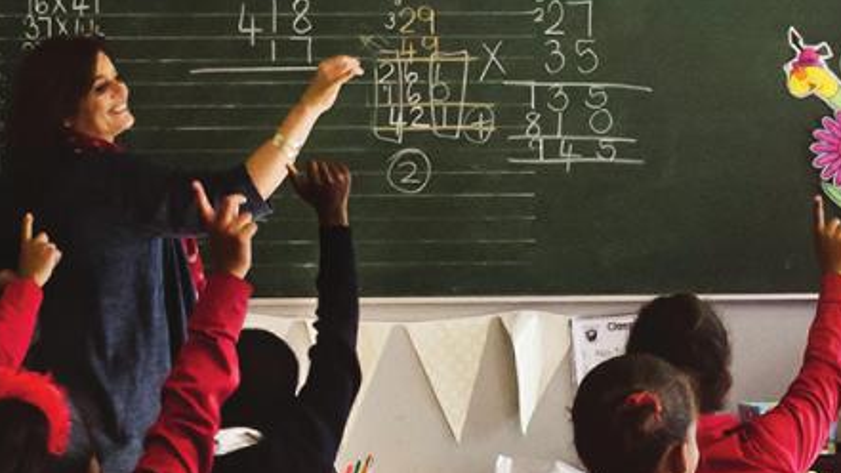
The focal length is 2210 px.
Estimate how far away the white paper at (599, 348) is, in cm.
559.0
